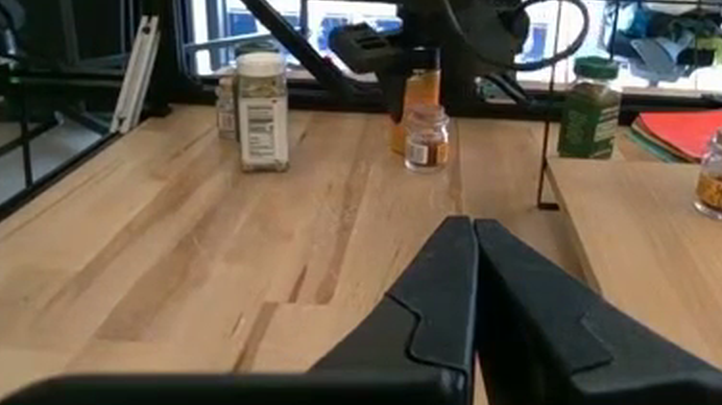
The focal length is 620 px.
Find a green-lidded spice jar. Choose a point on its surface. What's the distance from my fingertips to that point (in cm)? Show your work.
Where the fingertips would meet: at (476, 242), depth ≈ 10.9 cm
Green-lidded spice jar: at (592, 98), depth ≈ 60.1 cm
Forward = object depth - fingertip depth = 60.1 - 10.9 = 49.2 cm
Right of the fingertips ≈ 16.0 cm
Down from the fingertips ≈ -5.5 cm
Total distance = √(forward² + right² + down²) = √(49.2² + 16.0² + (-5.5)²) = 52.0 cm
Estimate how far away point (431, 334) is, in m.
0.07
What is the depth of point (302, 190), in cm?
55.7
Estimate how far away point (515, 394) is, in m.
0.08
